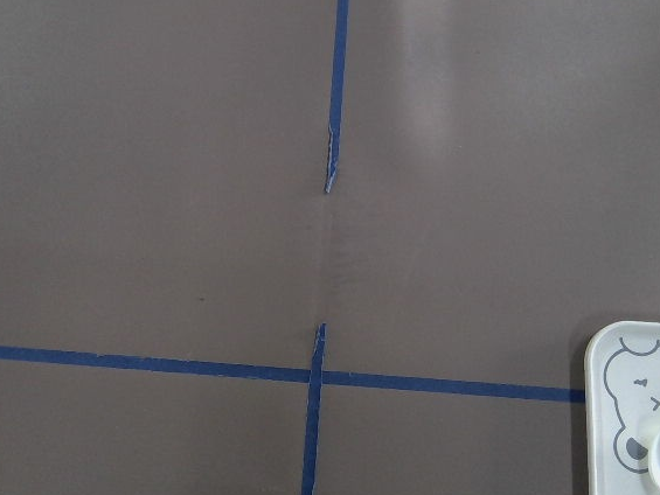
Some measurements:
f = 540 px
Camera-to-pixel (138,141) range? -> 451mm
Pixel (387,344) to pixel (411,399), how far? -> 45mm
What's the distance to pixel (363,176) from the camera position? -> 450mm
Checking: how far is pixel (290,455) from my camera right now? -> 404mm
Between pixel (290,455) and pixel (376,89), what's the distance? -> 306mm
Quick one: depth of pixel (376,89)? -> 467mm
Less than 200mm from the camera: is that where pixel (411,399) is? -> No
